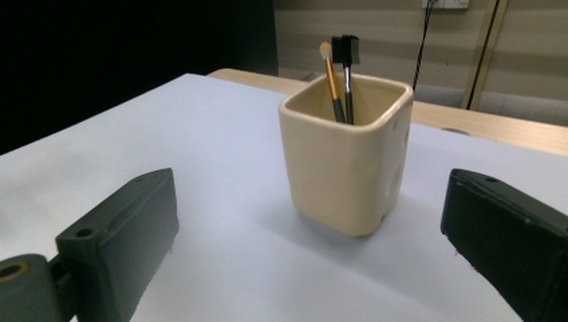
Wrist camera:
Need the farther of point column 186, row 42 and point column 426, row 187 from the camera.
=> point column 186, row 42
Could you work out the distance between point column 545, row 91 and point column 326, row 30, in millimeters?
=> 982
What distance separates point column 531, row 209 from the camera, in millimeters?
=> 66
Now find how far point column 531, row 209 is from point column 474, row 87. Measure in millimeters.
=> 1474
Can you tell me whether point column 474, row 87 or point column 415, row 306 is closer to the camera?
=> point column 415, row 306
